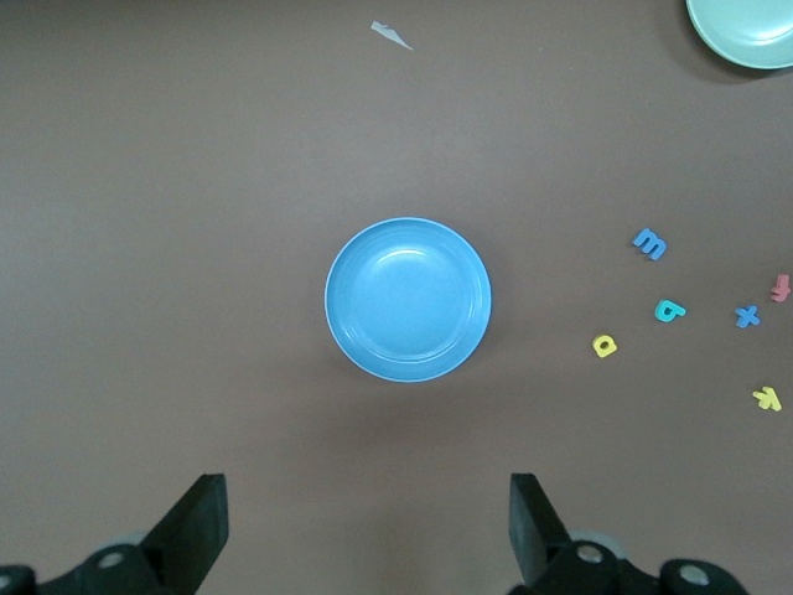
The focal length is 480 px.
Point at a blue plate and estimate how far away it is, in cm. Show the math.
Pixel: (408, 299)
Edge pixels: (325, 299), (491, 299)
Size in the image = 491 - 325 = 166 px
Physical size ~ 19.7 cm
Distance = focal length * physical size / size in the image = 480 * 19.7 / 166 = 57.0 cm
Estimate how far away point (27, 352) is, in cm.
61.4
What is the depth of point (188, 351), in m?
0.609
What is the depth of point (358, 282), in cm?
58.7
